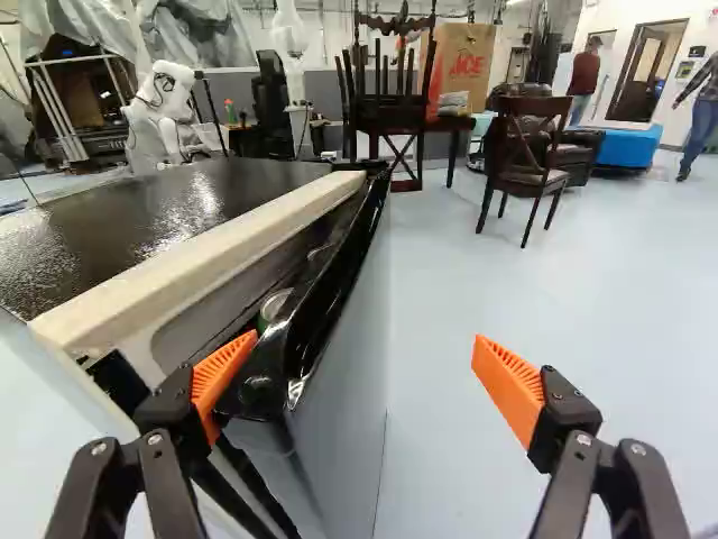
Is the point at 248,337 farther from the camera than the point at 68,426, or is it the other way around? point at 68,426
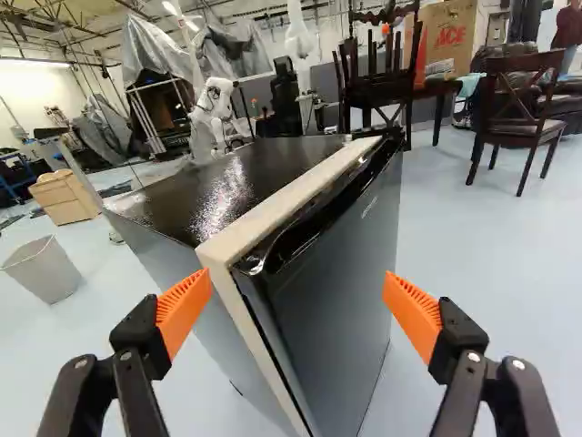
Is the point at 442,258 farther from the camera than the point at 162,231, or is it the other way around? point at 442,258
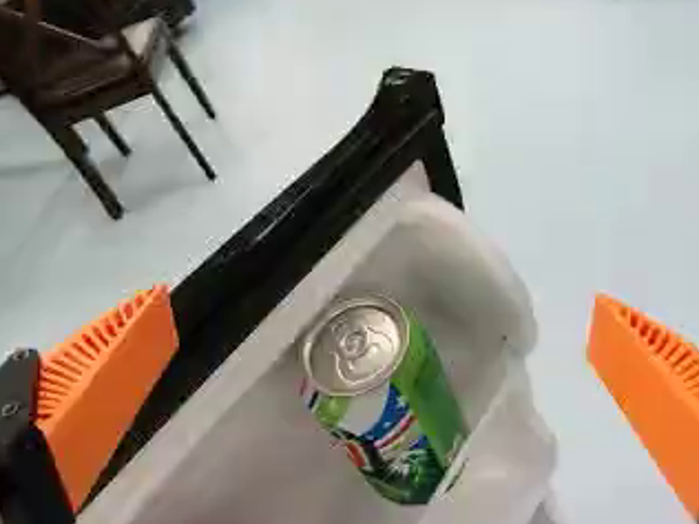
Is the point at 498,38 farther from the camera than the point at 392,363, or is it the other way around? point at 498,38
